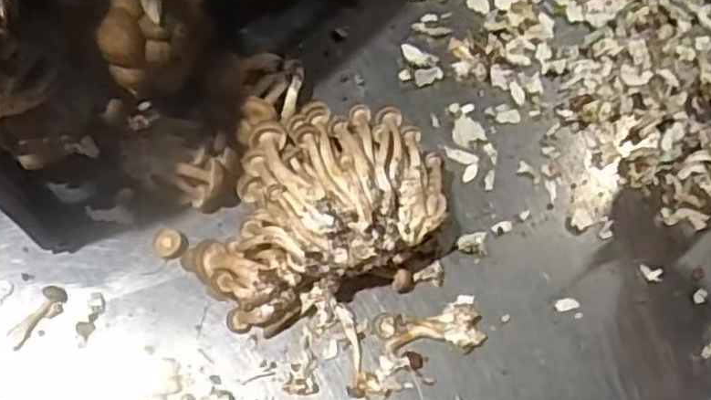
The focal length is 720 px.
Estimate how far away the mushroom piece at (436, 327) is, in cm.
61.8
